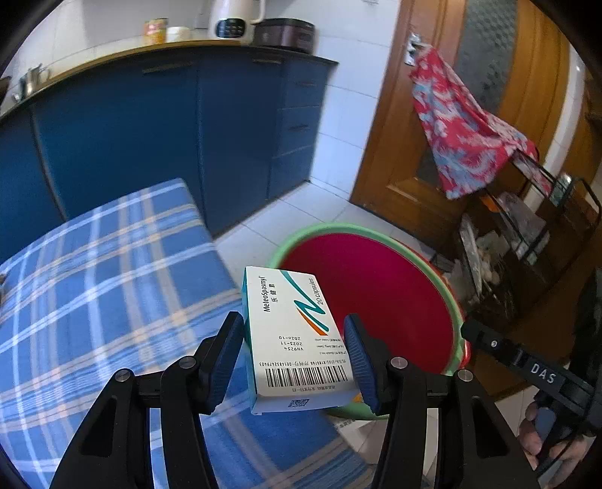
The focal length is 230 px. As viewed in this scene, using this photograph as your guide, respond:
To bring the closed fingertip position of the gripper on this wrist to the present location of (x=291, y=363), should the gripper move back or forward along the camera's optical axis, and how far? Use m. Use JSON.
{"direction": "back", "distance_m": 0.036}

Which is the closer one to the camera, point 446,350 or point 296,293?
point 296,293

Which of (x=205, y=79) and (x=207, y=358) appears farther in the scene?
(x=205, y=79)

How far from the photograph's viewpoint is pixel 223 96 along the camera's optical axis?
1.932ft

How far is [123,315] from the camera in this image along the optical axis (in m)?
0.16

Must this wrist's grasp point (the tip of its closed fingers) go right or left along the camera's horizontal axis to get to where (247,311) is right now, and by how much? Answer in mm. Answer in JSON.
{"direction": "left", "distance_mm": 25}

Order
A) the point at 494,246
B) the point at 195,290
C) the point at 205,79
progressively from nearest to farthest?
the point at 195,290, the point at 205,79, the point at 494,246

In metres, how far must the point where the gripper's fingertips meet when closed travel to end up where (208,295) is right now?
0.10

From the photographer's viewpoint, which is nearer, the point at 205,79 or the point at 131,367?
the point at 131,367

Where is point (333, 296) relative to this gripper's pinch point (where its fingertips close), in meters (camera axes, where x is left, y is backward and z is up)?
(-0.067, -0.268, -0.036)

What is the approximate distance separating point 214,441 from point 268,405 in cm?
8.4

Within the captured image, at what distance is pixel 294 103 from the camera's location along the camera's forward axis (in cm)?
87.9

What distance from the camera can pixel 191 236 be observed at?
24.2cm

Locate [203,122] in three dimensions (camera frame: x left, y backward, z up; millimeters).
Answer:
(288, -593, 420)

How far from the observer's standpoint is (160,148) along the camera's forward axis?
0.52 metres

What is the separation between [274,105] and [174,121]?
0.45 m

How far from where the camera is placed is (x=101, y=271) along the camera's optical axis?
18.7 centimetres

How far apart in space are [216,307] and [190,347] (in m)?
0.04

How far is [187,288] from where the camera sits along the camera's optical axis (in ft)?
0.65

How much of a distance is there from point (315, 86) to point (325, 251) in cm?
102.2

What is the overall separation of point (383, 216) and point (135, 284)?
4.206 ft

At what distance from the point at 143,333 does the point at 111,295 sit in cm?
6.0

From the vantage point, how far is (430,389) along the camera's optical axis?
0.208 feet

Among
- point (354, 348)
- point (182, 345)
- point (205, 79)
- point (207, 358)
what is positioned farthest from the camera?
point (205, 79)

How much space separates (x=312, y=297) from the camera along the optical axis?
13.2 centimetres

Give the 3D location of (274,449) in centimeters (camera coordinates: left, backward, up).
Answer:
(1.4, -11.8, -13.2)

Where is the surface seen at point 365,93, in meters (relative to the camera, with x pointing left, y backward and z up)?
(-0.351, -0.914, 0.816)
